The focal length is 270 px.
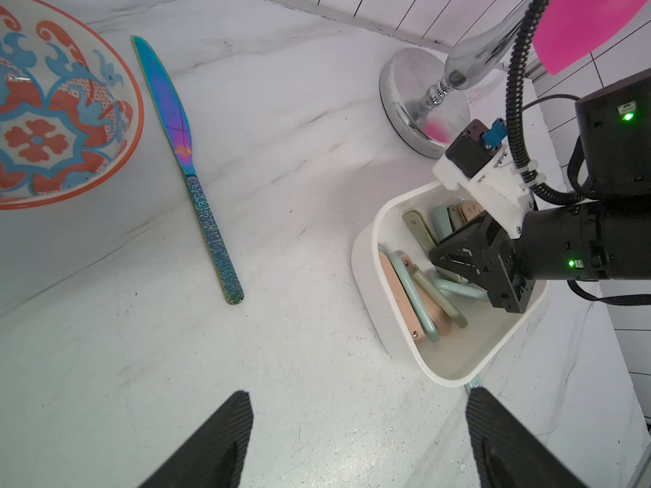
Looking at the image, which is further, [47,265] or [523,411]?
[523,411]

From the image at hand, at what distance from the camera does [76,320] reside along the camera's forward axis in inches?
7.48

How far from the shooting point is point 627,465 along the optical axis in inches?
15.73

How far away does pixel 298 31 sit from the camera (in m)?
0.318

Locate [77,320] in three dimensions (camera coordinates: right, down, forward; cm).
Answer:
(-15.8, 4.6, 19.0)

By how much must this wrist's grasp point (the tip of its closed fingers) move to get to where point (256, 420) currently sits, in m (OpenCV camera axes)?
(-0.060, 0.076, 0.120)

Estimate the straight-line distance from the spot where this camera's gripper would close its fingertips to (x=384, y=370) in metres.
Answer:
0.191

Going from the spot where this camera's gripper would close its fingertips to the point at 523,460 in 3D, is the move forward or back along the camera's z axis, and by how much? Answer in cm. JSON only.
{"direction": "back", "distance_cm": 4.0}

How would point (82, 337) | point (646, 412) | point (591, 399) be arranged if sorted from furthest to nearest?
point (646, 412)
point (591, 399)
point (82, 337)

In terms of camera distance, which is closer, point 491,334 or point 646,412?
point 491,334

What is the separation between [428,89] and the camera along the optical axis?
358mm

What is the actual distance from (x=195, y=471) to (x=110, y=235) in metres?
0.194

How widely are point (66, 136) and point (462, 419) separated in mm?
421

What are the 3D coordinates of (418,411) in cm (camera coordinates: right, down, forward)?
(9.6, 16.0, 27.1)

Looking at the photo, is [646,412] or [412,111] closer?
[412,111]

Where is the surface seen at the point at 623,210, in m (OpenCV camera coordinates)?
(0.200, -0.021, 0.166)

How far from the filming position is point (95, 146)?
206 mm

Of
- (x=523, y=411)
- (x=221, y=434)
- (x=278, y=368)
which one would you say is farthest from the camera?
(x=523, y=411)

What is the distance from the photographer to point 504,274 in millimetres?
221

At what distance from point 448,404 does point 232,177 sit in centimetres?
30.9

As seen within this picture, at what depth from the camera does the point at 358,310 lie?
0.270 meters

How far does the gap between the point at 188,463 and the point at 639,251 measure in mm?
257

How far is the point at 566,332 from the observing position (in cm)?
40.7

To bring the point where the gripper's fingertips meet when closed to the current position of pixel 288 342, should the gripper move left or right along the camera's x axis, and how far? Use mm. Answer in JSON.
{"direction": "left", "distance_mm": 39}

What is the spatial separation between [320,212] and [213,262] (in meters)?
0.108

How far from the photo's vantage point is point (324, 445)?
0.752ft

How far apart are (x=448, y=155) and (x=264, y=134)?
171 mm
